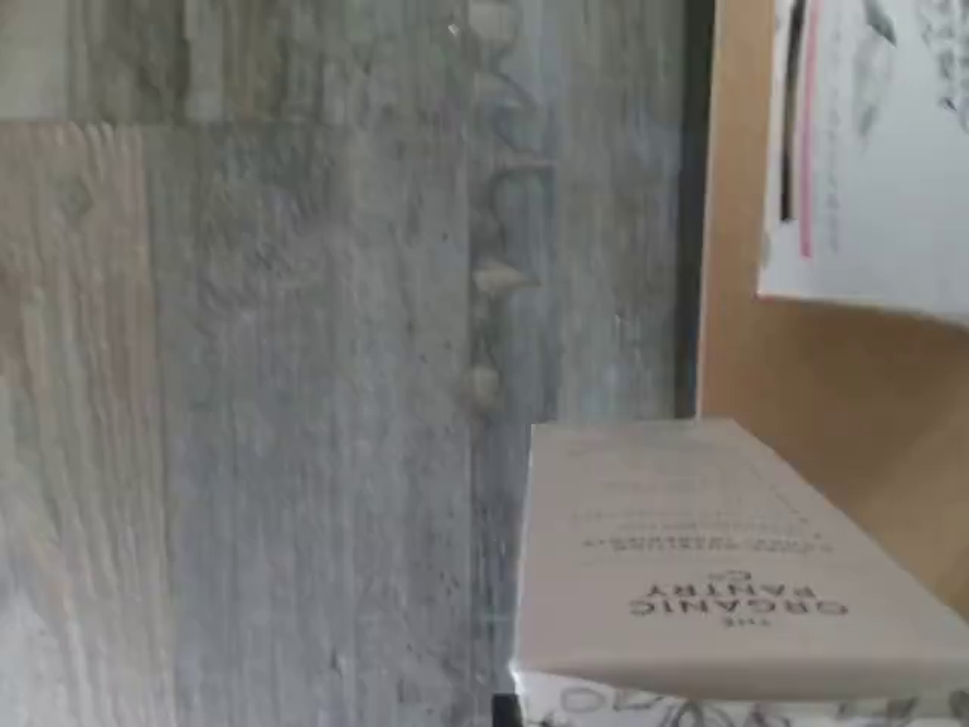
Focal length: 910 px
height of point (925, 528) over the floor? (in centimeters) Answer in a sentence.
Its height is 7.3cm.
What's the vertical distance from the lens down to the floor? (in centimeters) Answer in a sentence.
The camera is at 41.7cm.
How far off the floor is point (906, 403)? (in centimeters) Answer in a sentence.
Its height is 7.2cm.
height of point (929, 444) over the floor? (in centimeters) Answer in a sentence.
It's 7.2cm up.
